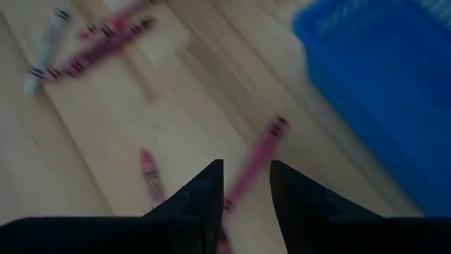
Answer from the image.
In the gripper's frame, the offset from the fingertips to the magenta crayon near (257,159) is 1.0 cm right, 2.1 cm down and 4.8 cm forward.
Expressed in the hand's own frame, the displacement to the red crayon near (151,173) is 6.7 cm left, 3.6 cm down and 5.4 cm forward.
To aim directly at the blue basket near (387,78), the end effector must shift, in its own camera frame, up.
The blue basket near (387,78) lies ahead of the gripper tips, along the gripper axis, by 6.6 cm.
